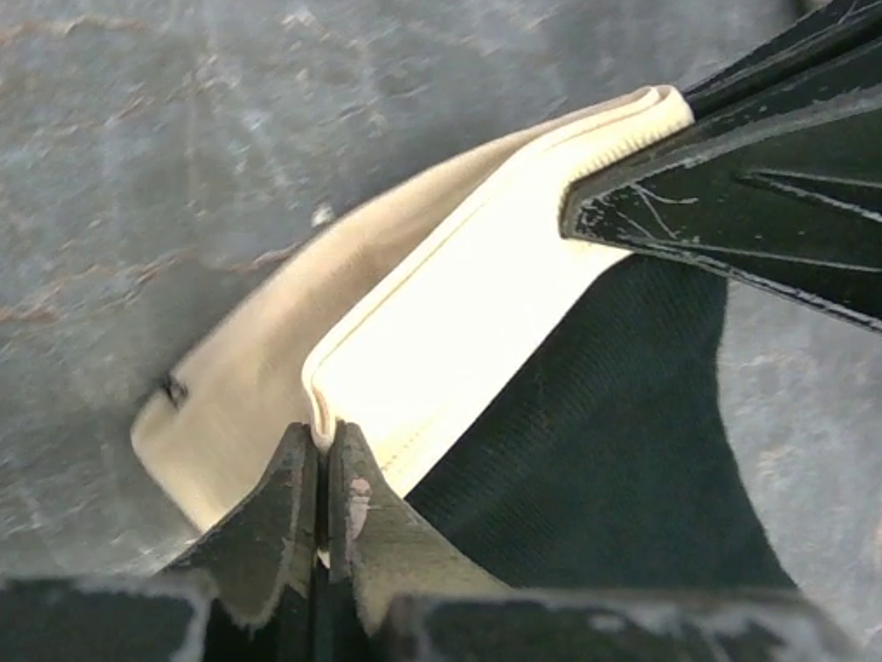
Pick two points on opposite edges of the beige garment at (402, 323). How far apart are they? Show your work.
Real size ≈ 13.1 cm
Opposite edges: (193, 522), (651, 88)
Size in the image = √((651 − 193)² + (522 − 88)²) = 631 px
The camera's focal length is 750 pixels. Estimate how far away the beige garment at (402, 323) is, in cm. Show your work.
Distance from the camera = focal length × real size ÷ size in the image = 750 × 13.1 ÷ 631 = 15.6 cm
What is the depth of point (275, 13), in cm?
17.7
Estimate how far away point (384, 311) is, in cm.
14.9
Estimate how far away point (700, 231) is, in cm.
16.1
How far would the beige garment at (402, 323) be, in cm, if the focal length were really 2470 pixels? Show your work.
Distance from the camera = focal length × real size ÷ size in the image = 2470 × 13.1 ÷ 631 = 51.3 cm
